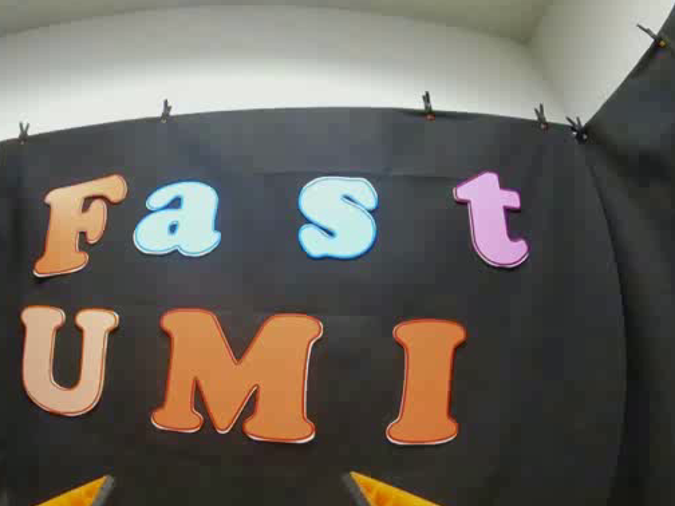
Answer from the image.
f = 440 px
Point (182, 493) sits 78.3cm from the camera.
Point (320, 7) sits 250.5cm from the camera.
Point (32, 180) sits 115.7cm from the camera.
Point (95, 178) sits 114.2cm from the camera.
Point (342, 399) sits 87.8cm from the camera.
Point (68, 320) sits 95.5cm from the camera.
